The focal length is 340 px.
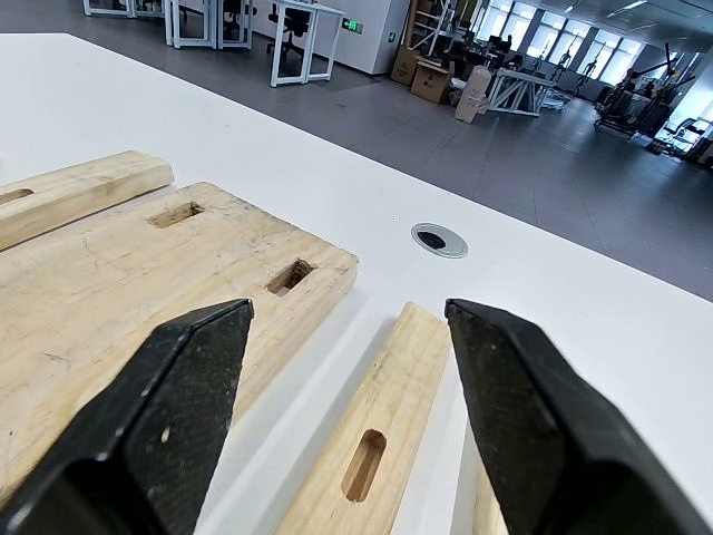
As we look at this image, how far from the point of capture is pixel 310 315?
0.191 m

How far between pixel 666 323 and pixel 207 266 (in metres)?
0.412

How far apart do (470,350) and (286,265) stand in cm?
14.4

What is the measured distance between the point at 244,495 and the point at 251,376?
0.047 metres

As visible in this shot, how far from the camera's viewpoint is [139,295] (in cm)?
16.5

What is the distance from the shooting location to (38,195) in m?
0.205

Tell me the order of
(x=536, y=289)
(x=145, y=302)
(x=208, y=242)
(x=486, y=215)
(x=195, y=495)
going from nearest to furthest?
1. (x=195, y=495)
2. (x=145, y=302)
3. (x=208, y=242)
4. (x=536, y=289)
5. (x=486, y=215)

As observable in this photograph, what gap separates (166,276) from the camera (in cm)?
17.8

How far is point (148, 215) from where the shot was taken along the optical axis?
0.211m

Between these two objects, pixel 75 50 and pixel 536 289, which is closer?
pixel 536 289

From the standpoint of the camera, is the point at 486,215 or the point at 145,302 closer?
the point at 145,302

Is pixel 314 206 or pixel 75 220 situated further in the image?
pixel 314 206

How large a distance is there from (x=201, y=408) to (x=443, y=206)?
37.5 centimetres

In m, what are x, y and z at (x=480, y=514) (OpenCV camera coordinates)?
(0.056, 0.099, 0.148)

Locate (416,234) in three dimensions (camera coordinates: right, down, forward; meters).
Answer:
(0.062, -0.053, 0.333)

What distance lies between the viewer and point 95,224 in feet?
0.636

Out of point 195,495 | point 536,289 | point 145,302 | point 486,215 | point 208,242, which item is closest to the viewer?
point 195,495

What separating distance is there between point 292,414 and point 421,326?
0.298ft

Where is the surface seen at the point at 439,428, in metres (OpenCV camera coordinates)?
(0.047, 0.075, 0.183)

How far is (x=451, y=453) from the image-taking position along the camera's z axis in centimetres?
17.4

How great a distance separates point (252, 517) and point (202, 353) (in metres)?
0.098

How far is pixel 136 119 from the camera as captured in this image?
1.217 ft

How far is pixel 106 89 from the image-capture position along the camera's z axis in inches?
16.20
